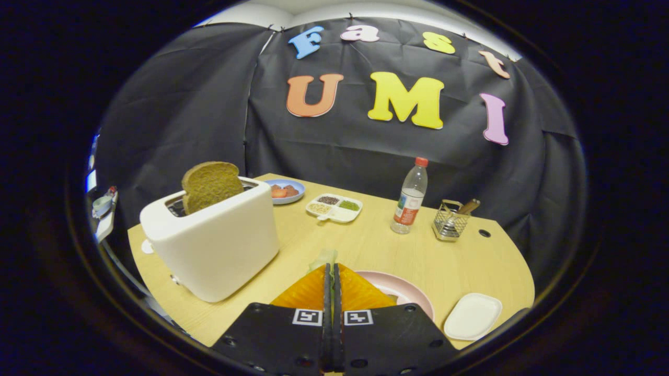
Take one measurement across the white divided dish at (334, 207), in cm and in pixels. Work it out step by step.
Real size ≈ 17.0 cm
Endpoints: (306, 204), (360, 211)
Apparent size = √((360 − 306)² + (211 − 204)²) = 54 px
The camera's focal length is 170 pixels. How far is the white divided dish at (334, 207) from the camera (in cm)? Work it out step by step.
Depth = focal length × real size ÷ apparent size = 170 × 17.0 ÷ 54 = 53.5 cm
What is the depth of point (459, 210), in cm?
36.1
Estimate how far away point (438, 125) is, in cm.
63.2
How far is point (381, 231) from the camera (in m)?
0.448
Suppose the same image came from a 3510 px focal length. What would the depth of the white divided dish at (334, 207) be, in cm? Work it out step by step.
Depth = focal length × real size ÷ apparent size = 3510 × 17.0 ÷ 54 = 1105.0 cm
